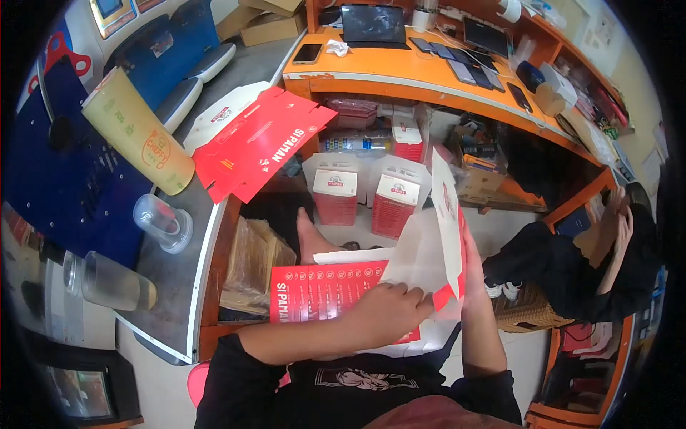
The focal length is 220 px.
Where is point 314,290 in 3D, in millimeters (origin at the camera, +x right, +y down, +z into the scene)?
(-50, 162, 443)

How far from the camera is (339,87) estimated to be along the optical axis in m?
0.589

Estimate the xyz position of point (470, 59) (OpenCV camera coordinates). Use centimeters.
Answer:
(56.0, -65.0, 63.7)

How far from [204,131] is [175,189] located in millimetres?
184

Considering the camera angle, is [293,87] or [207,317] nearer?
[207,317]

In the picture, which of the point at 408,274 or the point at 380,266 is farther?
the point at 380,266

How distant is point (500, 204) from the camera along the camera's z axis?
3.620ft

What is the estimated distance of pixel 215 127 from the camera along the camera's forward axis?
47.2 centimetres

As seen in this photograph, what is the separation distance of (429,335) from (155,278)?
634 mm

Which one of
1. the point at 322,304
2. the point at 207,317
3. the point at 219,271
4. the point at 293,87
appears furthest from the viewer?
the point at 293,87

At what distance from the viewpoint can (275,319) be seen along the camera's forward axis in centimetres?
42.5

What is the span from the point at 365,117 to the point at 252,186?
38.80 inches

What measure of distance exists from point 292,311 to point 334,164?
2.080 ft

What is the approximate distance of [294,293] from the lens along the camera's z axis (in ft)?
1.459

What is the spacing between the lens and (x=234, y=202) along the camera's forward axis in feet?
1.436

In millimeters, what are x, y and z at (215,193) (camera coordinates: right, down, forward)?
(-243, -38, 387)

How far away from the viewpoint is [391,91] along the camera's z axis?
0.585 m

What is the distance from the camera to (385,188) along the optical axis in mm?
897

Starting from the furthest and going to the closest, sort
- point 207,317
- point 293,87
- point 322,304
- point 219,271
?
point 293,87 → point 322,304 → point 219,271 → point 207,317

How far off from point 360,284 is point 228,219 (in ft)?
1.000

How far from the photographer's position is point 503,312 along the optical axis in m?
0.721

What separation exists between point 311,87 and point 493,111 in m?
0.618
